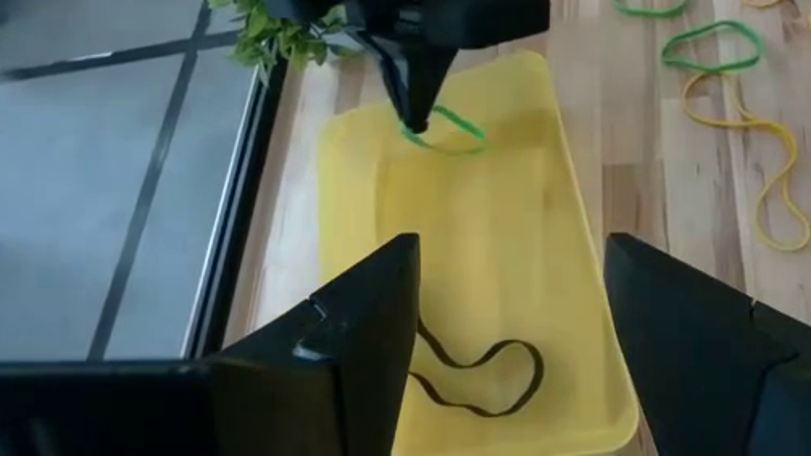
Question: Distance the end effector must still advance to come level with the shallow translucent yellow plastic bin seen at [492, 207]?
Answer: 277 millimeters.

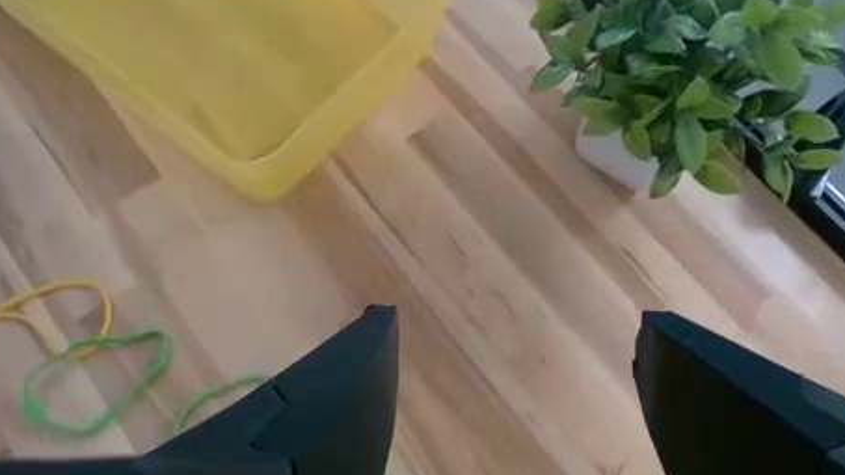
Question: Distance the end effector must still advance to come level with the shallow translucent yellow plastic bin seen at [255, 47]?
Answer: 321 millimeters.

